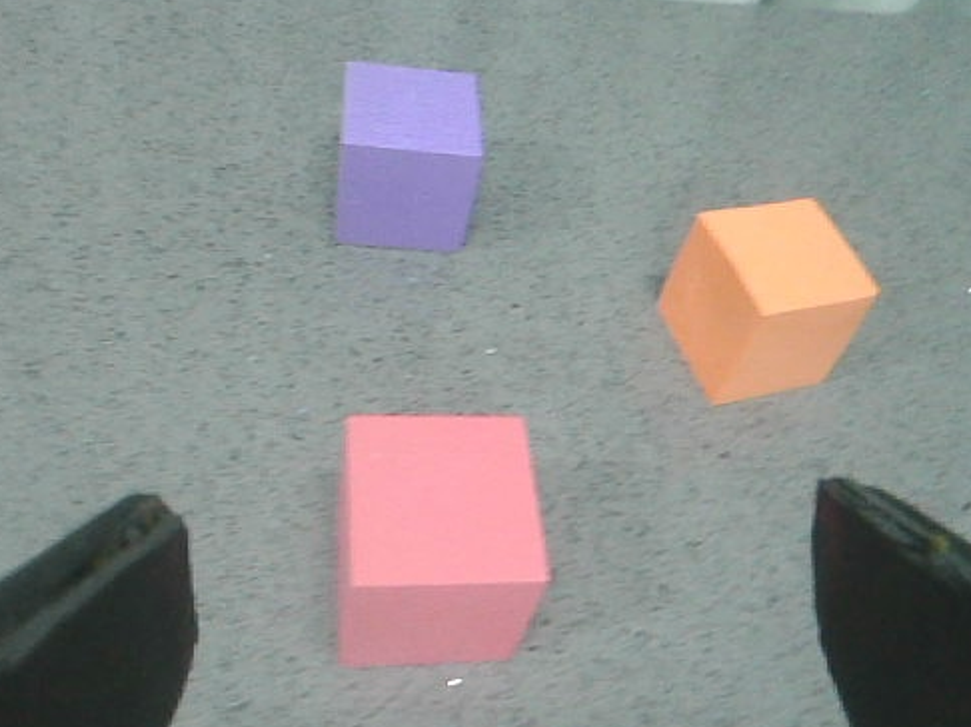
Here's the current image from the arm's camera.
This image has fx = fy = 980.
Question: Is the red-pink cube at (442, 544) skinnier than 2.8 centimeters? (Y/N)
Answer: N.

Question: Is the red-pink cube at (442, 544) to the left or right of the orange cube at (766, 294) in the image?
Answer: Left.

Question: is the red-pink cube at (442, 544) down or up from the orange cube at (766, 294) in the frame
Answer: Down.

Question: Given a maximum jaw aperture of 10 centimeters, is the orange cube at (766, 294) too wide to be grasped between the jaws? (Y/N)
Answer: N.

